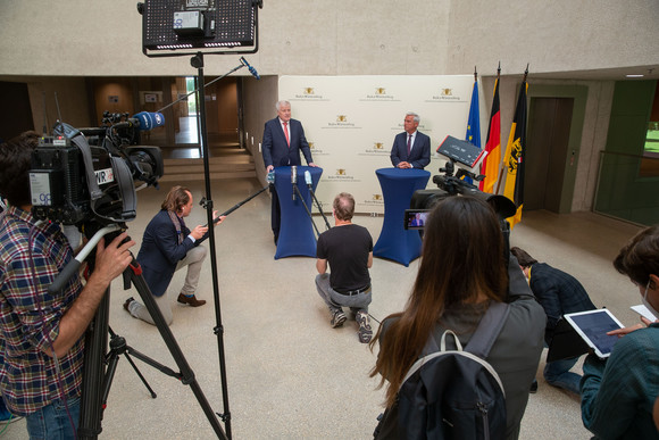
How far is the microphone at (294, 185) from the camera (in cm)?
411.3
